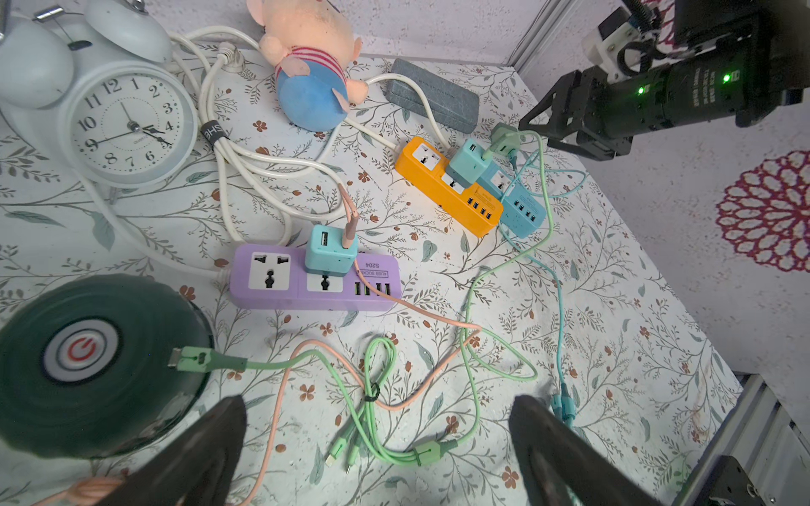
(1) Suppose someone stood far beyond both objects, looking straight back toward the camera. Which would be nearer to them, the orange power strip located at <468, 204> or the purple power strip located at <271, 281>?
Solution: the orange power strip
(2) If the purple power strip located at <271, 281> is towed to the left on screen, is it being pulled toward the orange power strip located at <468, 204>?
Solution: no
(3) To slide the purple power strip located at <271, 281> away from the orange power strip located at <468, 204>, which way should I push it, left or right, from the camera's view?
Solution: left
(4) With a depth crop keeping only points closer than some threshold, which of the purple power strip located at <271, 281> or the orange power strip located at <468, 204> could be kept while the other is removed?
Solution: the purple power strip
